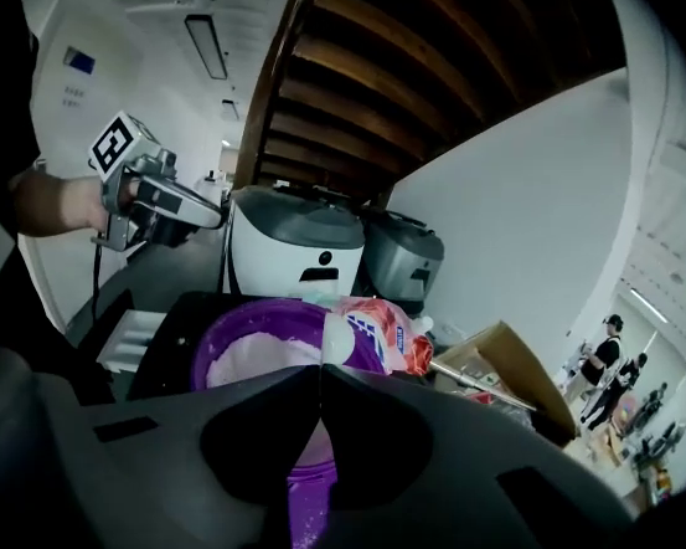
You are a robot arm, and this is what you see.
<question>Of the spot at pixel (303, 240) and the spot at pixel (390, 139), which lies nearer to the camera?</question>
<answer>The spot at pixel (303, 240).</answer>
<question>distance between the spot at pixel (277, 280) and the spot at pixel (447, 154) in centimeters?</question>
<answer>Approximately 148.5 cm.</answer>
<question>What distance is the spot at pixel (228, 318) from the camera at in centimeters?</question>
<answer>Approximately 16.1 cm.</answer>
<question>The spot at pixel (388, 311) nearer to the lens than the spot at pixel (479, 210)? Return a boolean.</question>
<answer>True</answer>
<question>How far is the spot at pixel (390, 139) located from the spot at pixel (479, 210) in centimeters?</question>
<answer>Approximately 77.3 cm.</answer>
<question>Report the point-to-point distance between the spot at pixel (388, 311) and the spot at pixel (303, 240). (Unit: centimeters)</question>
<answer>Approximately 37.2 cm.</answer>
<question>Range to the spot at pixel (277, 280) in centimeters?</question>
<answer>Approximately 58.7 cm.</answer>
